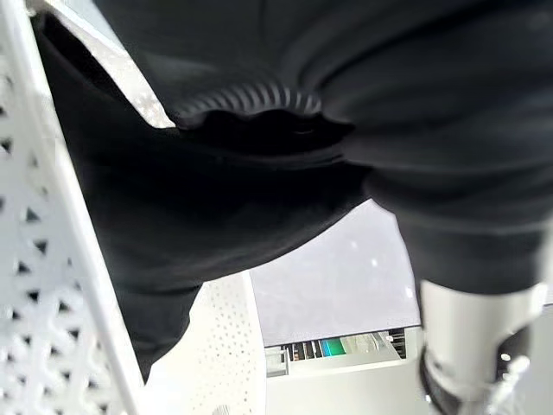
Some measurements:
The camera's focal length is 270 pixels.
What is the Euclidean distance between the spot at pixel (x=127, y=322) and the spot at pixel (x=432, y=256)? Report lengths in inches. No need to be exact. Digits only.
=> 4
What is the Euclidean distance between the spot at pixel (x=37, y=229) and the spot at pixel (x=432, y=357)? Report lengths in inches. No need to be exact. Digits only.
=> 6
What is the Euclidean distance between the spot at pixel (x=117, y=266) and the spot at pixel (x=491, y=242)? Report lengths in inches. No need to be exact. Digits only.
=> 4
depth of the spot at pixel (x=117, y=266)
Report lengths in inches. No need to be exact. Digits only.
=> 4
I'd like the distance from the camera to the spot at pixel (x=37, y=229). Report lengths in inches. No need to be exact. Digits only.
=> 3
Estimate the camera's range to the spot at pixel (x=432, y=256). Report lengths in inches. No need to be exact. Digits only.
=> 3
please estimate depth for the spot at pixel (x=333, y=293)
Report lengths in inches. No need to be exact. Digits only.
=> 36
